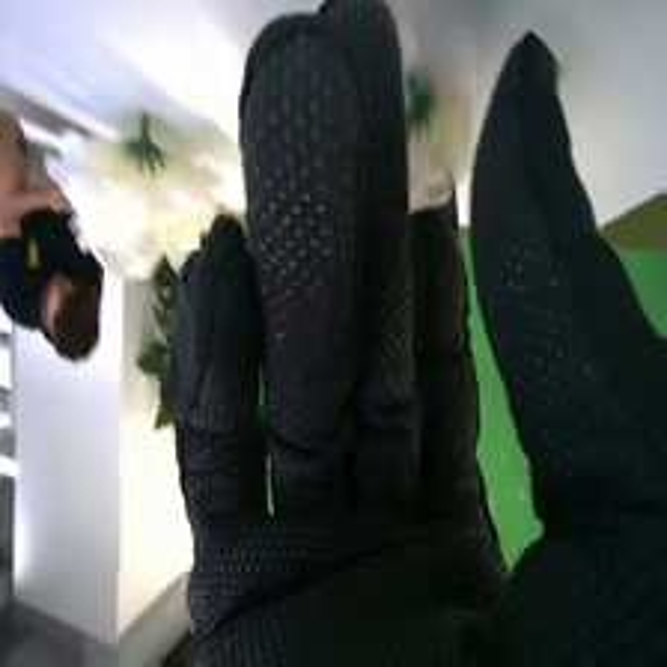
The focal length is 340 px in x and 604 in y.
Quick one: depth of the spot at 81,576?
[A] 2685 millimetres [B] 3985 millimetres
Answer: A
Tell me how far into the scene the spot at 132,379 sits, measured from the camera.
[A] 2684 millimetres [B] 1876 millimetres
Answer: A
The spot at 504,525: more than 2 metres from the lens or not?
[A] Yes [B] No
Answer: B
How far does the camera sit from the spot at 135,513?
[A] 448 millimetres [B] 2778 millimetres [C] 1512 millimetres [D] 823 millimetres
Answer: B
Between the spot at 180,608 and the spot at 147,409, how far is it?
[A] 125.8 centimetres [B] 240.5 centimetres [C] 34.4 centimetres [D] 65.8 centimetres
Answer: A
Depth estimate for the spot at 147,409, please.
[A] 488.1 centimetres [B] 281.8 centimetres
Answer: B
